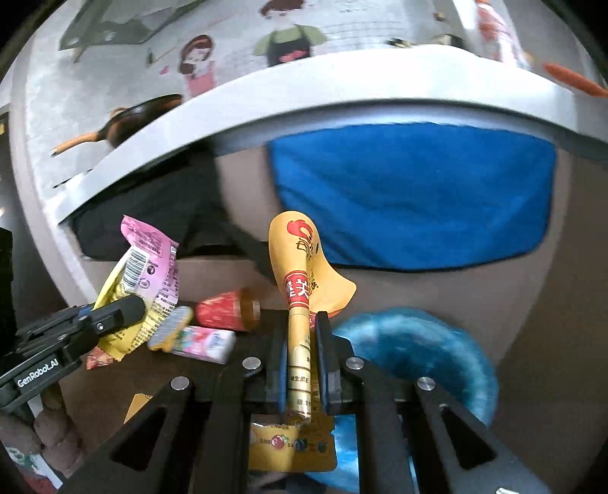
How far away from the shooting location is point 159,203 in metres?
0.32

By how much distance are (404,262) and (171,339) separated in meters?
0.36

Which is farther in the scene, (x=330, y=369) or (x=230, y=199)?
(x=230, y=199)

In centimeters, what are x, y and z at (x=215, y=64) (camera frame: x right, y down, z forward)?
(-34.3, -75.3, 63.7)

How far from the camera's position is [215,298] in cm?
35.2

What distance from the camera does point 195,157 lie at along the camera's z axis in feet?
0.90

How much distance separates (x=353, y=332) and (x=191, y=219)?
28.3 cm

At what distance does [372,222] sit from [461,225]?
0.11 metres

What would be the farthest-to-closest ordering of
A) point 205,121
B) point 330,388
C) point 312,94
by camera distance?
point 205,121 → point 312,94 → point 330,388

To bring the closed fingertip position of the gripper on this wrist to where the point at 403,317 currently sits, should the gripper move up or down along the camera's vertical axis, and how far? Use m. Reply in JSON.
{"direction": "down", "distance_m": 0.049}

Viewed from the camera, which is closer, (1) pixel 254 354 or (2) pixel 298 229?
(1) pixel 254 354

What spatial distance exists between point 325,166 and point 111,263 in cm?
64.0

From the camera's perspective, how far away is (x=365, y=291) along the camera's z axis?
31.7 cm

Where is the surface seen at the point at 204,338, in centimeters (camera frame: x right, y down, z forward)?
(-14.9, 12.3, 31.7)

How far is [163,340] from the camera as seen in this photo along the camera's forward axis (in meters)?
0.31

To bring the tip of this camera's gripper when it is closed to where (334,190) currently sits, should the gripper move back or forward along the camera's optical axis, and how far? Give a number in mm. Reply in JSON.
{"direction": "forward", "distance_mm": 111}

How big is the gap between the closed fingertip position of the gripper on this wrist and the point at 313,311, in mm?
18

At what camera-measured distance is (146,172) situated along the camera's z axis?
1.021 ft

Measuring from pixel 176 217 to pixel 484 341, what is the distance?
1.896 feet

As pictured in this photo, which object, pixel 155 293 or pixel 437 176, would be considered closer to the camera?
pixel 155 293

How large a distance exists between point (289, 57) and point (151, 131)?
643 mm

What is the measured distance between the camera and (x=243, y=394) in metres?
0.06

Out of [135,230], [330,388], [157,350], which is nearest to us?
[330,388]

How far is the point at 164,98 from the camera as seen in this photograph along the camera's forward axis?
50.1 centimetres

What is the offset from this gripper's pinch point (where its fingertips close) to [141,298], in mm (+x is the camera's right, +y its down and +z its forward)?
(-114, -7, 4)

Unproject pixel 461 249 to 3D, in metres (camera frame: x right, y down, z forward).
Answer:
(0.189, -0.009, 0.232)

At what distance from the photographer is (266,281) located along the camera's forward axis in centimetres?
35.9
